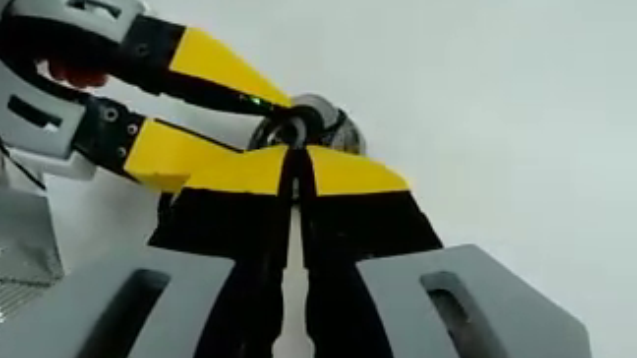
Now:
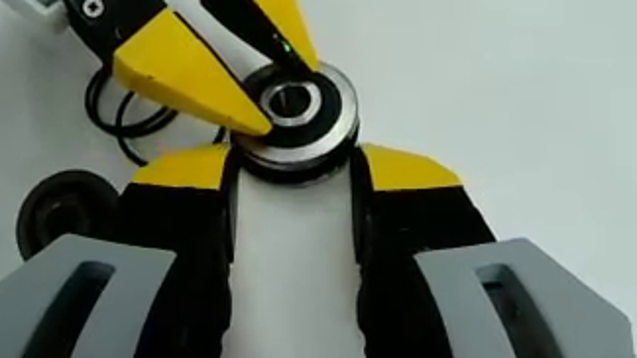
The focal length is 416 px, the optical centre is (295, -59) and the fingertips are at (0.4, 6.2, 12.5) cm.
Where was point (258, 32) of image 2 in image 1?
[233, 101]
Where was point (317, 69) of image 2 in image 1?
[293, 104]
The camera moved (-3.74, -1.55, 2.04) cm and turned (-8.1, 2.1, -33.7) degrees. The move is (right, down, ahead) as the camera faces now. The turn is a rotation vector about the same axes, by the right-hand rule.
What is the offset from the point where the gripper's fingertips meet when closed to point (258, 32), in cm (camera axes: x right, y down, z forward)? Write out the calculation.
Same point in image 1: (233, 101)
Lens distortion: too large to triangulate
Depth ≈ 13.2 cm
Right of the camera = (x - centre x) · depth / focal length = (258 - 295) · 13.2 / 416 = -1.2 cm
Down from the camera = (y - centre y) · depth / focal length = (32 - (-59)) · 13.2 / 416 = 2.9 cm
Offset = (right, down, depth) - fingertips = (-1.2, 2.9, 13.2) - (0.4, 6.2, 12.5) = (-1.6, -3.3, 0.7) cm
If I closed now, would that point be between the fingertips? no
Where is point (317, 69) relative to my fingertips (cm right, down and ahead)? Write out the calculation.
Same point in image 1: (293, 104)
Lens distortion: small
With the camera's turn undone = (293, 104) rotated by (8.1, -2.1, 33.7) degrees = (208, 12)
Shift in x = 208 - 317 = -109 px
Pixels from centre = 208 - 295 = -87 px
Depth = (focal length · move right - pixels from centre · move ahead) / shift = (416 · (-3.74) - (-87) · 2.04) / (-109) = (-1555.84 - (-177.48)) / (-109) = -1378.36 / (-109) = 12.6 cm
Right of the camera ≈ 0.7 cm
Down from the camera ≈ 4.1 cm
Offset = (right, down, depth) - fingertips = (0.7, 4.1, 12.6) - (0.4, 6.2, 12.5) = (0.3, -2.1, 0.1) cm
If I closed now, would that point be between the fingertips? no
